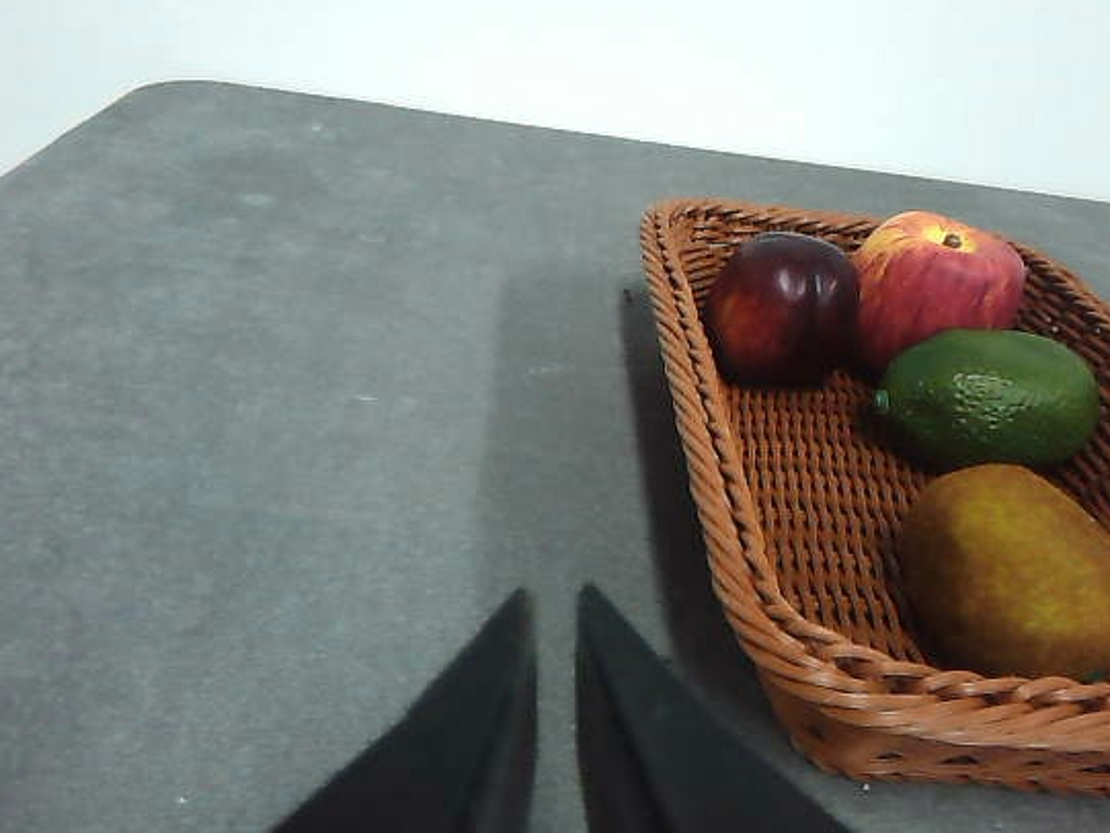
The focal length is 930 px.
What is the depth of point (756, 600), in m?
0.214
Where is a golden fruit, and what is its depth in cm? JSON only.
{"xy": [1020, 571], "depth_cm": 25.2}
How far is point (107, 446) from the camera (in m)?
0.322
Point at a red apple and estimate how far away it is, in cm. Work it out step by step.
Pixel: (938, 280)
Opposite edges: (859, 302), (1013, 250)
Size in pixels = √((1013 − 859)² + (302 − 250)²) = 163 px
Physical size ≈ 6.5 cm
Depth = focal length × physical size ÷ size in pixels = 930 × 6.5 ÷ 163 = 37.1 cm
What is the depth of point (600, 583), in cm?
29.8
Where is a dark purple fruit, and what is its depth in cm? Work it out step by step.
Pixel: (782, 304)
Opposite edges: (781, 232), (781, 386)
Size in pixels = 386 − 232 = 154 px
Physical size ≈ 6.3 cm
Depth = focal length × physical size ÷ size in pixels = 930 × 6.3 ÷ 154 = 38.0 cm
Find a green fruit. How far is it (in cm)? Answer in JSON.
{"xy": [983, 397], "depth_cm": 33.5}
